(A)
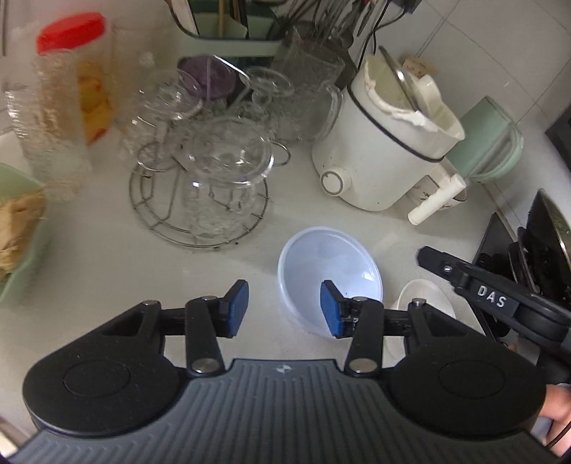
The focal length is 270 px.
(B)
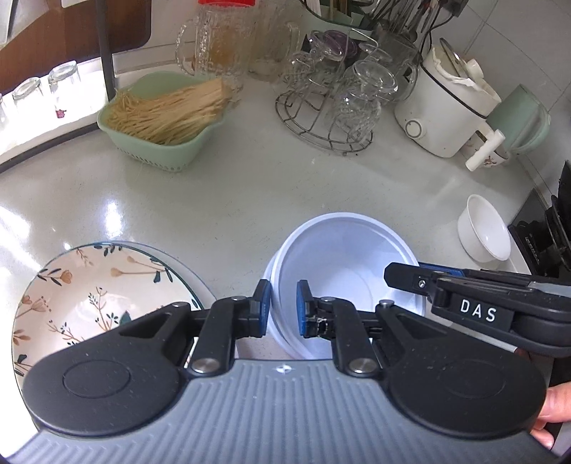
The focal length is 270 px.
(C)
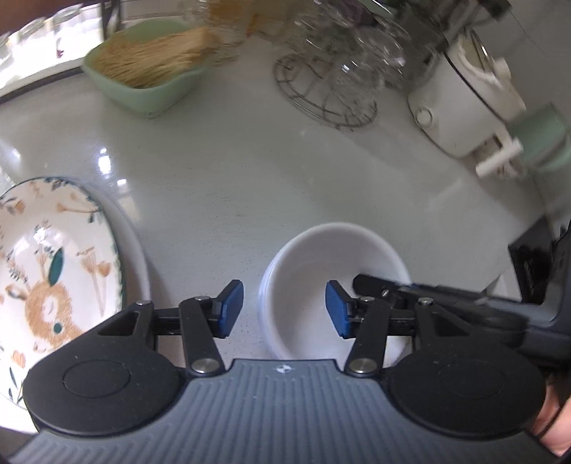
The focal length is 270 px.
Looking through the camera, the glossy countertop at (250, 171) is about 10.6 inches away.
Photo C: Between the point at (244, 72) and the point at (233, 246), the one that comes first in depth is the point at (233, 246).
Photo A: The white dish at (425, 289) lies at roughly 12.0 inches from the camera.
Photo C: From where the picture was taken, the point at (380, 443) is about 1.4 inches away.
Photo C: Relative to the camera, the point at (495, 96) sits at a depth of 10.8 inches.
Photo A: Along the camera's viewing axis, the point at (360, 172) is 13.3 inches out.
